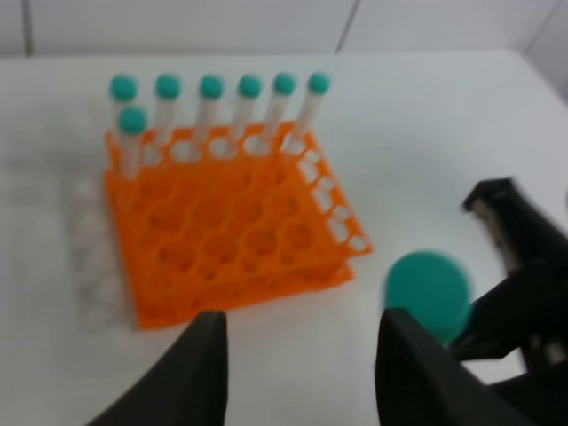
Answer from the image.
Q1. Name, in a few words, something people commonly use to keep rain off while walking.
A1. An umbrella or raincoat

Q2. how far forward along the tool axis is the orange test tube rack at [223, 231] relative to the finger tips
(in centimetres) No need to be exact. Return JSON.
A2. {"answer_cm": 30}

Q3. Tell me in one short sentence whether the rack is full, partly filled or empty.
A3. The rack is only partly filled.

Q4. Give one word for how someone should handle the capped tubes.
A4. Gently

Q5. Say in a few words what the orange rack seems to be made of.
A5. Orange plastic

